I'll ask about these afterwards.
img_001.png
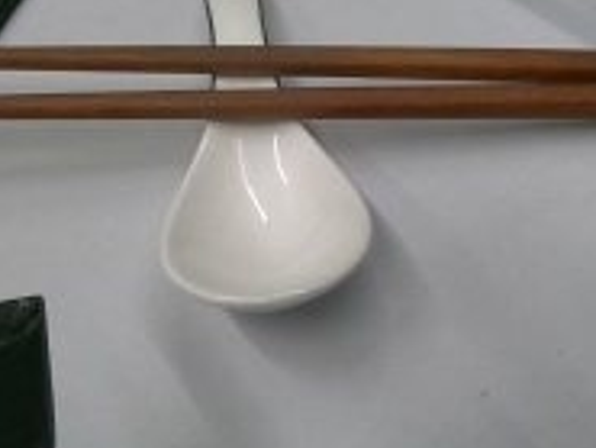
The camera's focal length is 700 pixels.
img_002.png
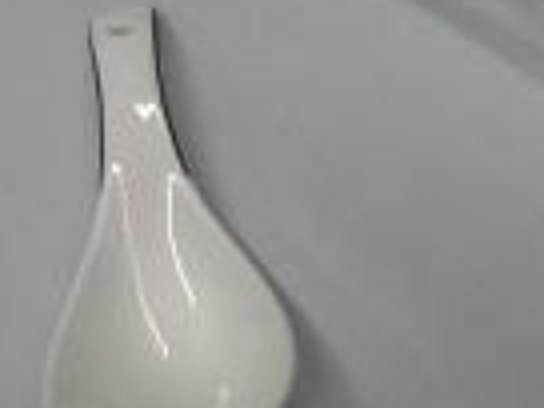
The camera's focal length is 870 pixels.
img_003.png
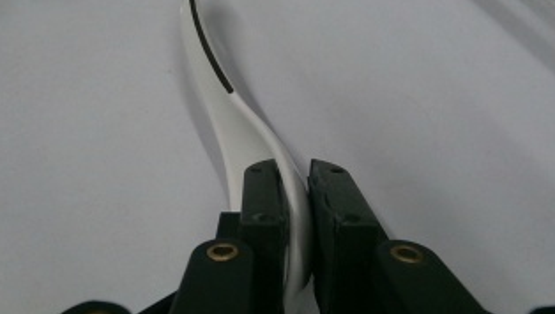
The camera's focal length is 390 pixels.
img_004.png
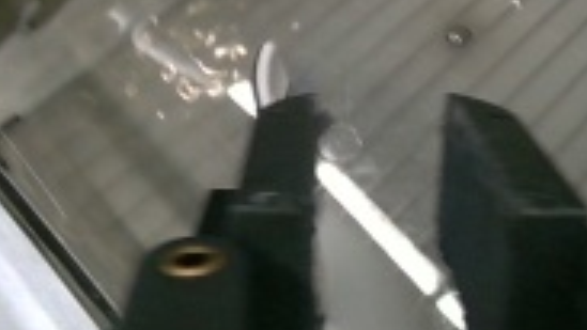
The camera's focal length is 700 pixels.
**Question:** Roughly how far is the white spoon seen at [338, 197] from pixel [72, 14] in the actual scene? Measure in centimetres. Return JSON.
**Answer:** {"result_cm": 10.4}

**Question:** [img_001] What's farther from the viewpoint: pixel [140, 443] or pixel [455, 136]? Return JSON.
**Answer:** {"result": "pixel [455, 136]"}

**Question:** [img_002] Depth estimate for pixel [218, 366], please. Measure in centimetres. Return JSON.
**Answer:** {"result_cm": 14.8}

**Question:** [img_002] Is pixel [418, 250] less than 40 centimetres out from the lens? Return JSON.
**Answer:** {"result": true}

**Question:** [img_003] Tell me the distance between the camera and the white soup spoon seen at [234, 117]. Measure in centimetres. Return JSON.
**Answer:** {"result_cm": 12.5}

